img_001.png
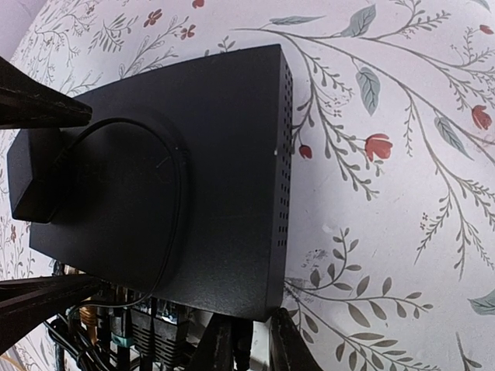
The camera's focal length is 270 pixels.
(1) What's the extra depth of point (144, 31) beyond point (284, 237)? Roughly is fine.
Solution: 6 centimetres
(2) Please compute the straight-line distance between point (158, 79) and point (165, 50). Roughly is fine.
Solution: 6 centimetres
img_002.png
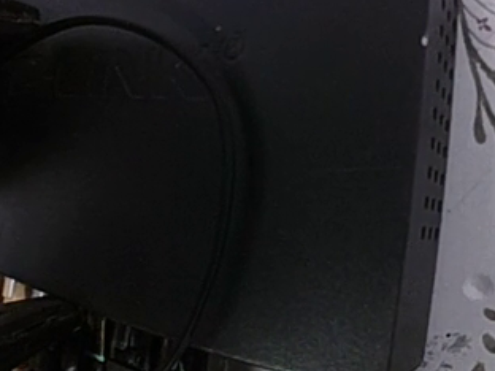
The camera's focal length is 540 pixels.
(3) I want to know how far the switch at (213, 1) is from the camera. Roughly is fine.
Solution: 10 centimetres
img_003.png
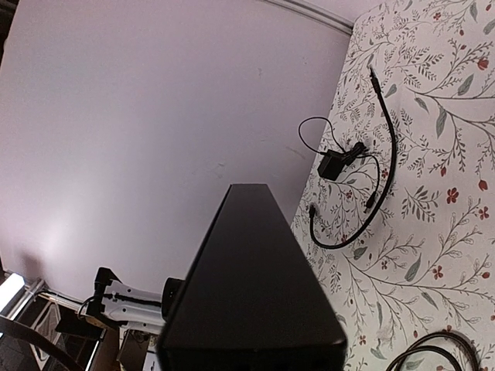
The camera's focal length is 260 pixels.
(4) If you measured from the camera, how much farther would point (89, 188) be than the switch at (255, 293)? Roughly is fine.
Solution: 56 centimetres
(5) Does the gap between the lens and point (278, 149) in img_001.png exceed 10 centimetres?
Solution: nope
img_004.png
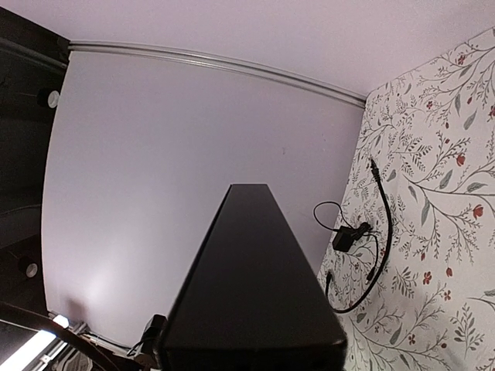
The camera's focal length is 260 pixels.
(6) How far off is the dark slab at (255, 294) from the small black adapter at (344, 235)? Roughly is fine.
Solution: 50 centimetres
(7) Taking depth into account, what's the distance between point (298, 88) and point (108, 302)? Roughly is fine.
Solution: 92 centimetres
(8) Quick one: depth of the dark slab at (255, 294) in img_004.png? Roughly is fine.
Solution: 5 centimetres
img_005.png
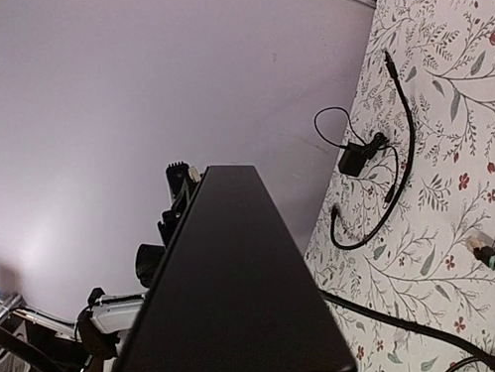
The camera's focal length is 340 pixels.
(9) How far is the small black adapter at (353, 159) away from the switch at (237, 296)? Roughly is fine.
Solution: 51 centimetres
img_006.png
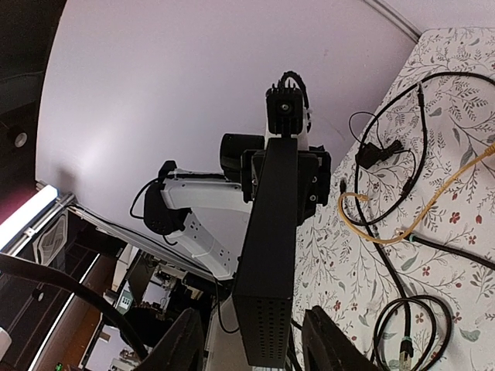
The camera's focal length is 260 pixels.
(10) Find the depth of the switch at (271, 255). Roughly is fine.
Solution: 12 centimetres
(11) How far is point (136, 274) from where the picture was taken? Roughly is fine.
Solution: 102 centimetres
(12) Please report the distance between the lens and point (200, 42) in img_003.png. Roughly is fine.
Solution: 55 centimetres
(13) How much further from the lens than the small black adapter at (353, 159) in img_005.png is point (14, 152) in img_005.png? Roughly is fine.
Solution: 17 centimetres
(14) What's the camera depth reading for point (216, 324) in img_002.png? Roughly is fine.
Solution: 9 centimetres
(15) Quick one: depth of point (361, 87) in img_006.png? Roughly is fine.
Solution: 63 centimetres
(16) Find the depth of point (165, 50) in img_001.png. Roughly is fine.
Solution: 15 centimetres
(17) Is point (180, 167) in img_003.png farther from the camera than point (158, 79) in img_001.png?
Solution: yep
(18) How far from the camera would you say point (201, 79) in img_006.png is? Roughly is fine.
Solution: 64 centimetres
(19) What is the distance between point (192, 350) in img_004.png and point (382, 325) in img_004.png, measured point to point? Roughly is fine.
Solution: 39 centimetres
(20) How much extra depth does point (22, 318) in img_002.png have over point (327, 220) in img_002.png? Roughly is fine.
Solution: 2 centimetres
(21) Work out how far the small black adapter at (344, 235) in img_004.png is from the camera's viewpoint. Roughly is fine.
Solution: 51 centimetres
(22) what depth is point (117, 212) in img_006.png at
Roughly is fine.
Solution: 87 centimetres
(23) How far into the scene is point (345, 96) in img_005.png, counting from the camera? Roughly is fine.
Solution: 71 centimetres
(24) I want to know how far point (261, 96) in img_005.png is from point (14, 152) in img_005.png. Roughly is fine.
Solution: 62 centimetres
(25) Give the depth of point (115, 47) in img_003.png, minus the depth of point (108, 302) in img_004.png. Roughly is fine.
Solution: -25 centimetres
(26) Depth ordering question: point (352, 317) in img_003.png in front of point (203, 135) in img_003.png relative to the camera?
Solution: yep
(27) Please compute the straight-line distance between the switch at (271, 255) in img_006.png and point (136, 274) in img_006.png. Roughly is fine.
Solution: 108 centimetres
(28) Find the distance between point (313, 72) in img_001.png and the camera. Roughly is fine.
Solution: 11 centimetres
